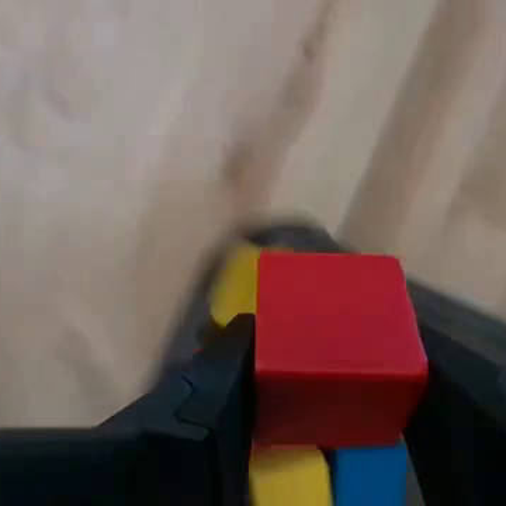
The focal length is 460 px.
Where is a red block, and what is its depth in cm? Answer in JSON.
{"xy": [342, 360], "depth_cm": 7.8}
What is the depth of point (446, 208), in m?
0.217
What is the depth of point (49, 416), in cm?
19.0
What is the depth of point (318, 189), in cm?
20.1
